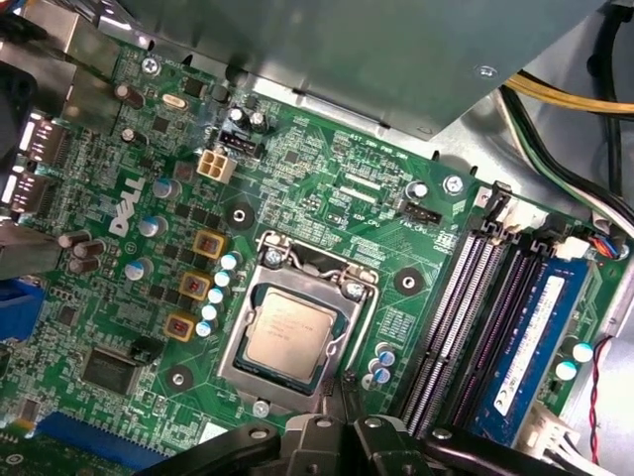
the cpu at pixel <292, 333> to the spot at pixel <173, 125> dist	9.9 centimetres
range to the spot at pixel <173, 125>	16.2 centimetres
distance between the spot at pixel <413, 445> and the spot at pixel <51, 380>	16.0 centimetres
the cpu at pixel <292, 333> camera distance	15.9 centimetres
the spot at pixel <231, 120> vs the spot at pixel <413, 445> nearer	the spot at pixel <413, 445>
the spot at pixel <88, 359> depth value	16.6 centimetres
